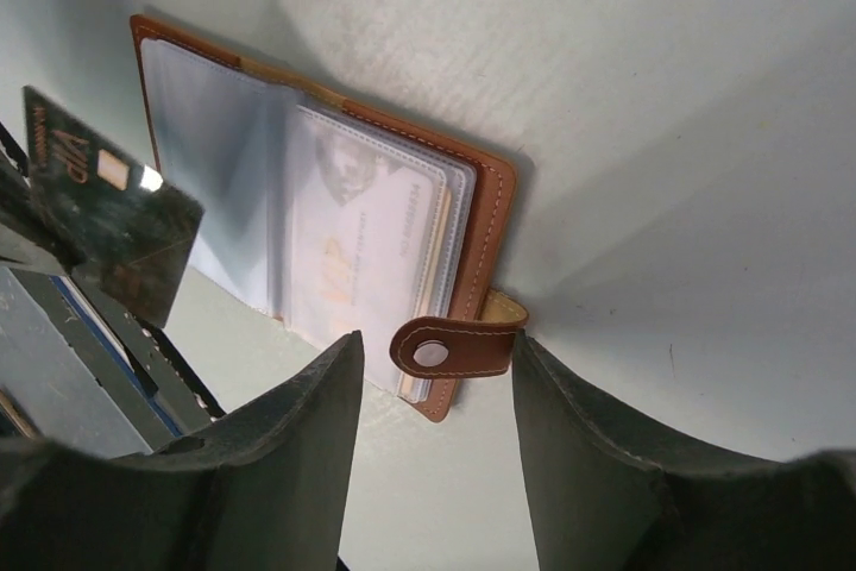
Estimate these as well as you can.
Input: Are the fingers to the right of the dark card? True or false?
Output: True.
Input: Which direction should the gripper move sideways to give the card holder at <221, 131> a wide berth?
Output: Right.
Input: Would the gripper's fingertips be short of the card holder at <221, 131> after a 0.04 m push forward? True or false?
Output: True.
